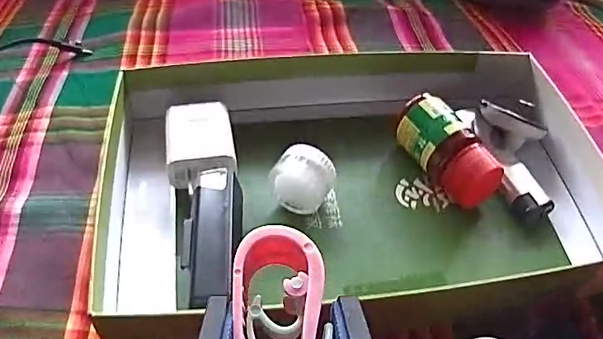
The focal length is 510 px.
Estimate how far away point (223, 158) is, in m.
0.233
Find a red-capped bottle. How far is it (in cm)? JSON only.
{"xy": [449, 150], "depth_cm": 23.1}
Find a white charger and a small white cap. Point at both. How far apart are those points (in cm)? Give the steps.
White charger: at (199, 142), depth ≈ 23.8 cm
Small white cap: at (302, 179), depth ≈ 22.0 cm
Difference in the image plane ≈ 5.1 cm
Depth difference = 23.8 - 22.0 = 1.8 cm
Total distance = sqrt(difference in the image plane^2 + depth difference^2) = sqrt(5.1^2 + 1.8^2) = 5.4 cm
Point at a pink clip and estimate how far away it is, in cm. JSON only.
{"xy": [280, 257], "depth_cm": 12.9}
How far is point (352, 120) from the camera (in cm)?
28.1
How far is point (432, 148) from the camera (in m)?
0.236
